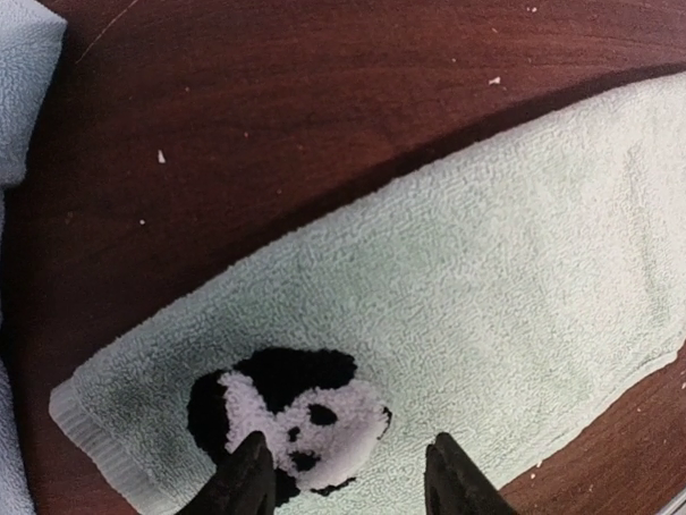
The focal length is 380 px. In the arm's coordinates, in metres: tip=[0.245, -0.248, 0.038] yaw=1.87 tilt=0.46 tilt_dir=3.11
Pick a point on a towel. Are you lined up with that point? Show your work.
Towel: pixel (502, 288)
Going straight down, the gripper lands at: (338, 420)
Offset right in the picture ≈ 0.057 m
Offset up in the picture ≈ 0.041 m
Picture right, in the arm's axes = (cos(yaw), sin(yaw)) = (cos(1.87), sin(1.87)) = (-0.295, 0.956)
Picture up, in the arm's axes = (-sin(yaw), cos(yaw)) = (-0.956, -0.295)
Move = offset right * picture right + offset up * picture up = 0.057 * (-0.295, 0.956) + 0.041 * (-0.956, -0.295) = (-0.056, 0.042) m
Target = tip + move = (0.245, -0.248) + (-0.056, 0.042) = (0.189, -0.206) m
Distance to move = sqrt((-0.056)^2 + 0.042^2) = 0.070 m
Lined up (within 0.02 m)? 0.070 >= 0.02, so no
